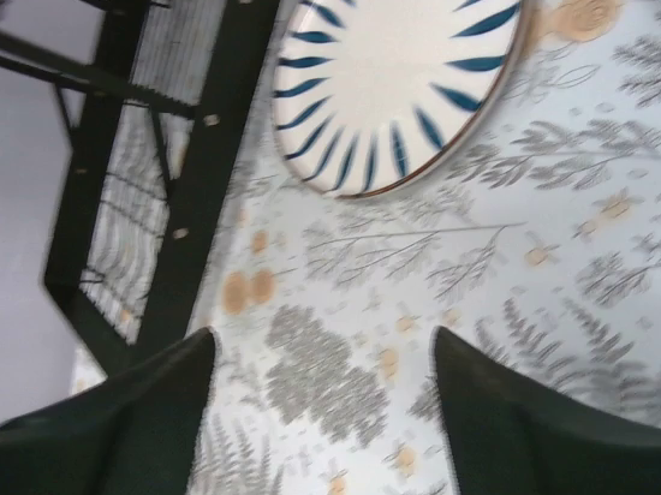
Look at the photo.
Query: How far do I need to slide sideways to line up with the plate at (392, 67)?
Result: 4.3 cm to the right or so.
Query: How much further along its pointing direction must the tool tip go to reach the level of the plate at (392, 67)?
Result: About 22.4 cm.
